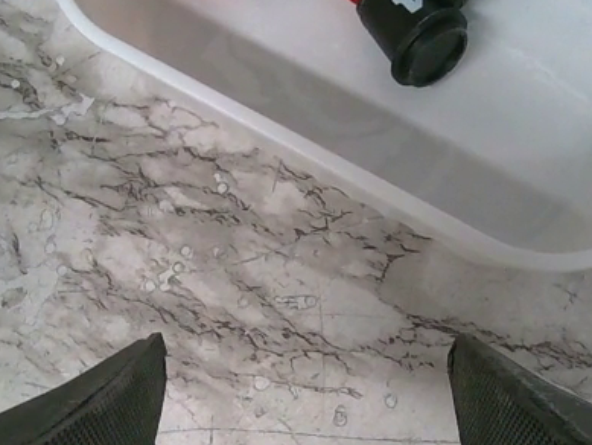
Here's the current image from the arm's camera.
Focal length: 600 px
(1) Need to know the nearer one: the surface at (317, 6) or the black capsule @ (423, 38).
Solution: The black capsule @ (423, 38).
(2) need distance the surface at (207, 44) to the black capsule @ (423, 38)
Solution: 10.0 cm.
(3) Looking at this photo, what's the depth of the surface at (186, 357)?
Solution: 25.4 cm.
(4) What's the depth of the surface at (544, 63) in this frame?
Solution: 26.7 cm.
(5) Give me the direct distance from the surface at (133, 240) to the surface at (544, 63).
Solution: 19.8 cm.
